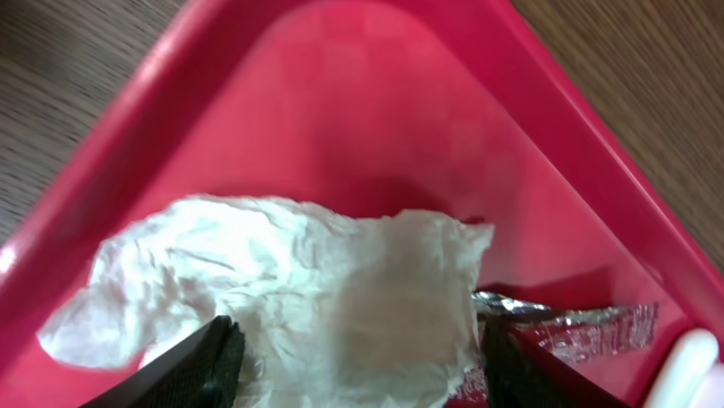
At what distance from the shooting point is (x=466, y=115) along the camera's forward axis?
0.388 feet

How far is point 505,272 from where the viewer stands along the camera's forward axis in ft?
0.455

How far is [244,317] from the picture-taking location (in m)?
0.104

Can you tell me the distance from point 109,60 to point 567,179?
0.485 ft

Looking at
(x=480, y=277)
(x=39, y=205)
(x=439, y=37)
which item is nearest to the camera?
(x=39, y=205)

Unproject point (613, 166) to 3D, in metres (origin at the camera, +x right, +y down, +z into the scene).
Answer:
(0.082, -0.012, 0.118)

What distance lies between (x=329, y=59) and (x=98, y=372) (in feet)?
0.387

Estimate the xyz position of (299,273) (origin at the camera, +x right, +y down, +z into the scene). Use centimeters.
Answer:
(-1.8, 2.0, 10.7)

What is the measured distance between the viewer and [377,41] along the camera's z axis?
0.348 feet

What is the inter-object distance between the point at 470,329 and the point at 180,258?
89mm

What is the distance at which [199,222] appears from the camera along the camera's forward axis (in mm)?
103

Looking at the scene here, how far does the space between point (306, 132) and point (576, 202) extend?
103mm

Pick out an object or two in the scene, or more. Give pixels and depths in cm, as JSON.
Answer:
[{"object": "crumpled white napkin", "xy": [295, 285], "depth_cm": 10.8}, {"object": "red wrapper", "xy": [577, 323], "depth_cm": 14.8}]

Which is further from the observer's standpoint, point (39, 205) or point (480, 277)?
point (480, 277)

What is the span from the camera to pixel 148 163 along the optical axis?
3.93 inches

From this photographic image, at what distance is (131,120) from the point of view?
0.087 m

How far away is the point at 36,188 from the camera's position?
0.098 metres
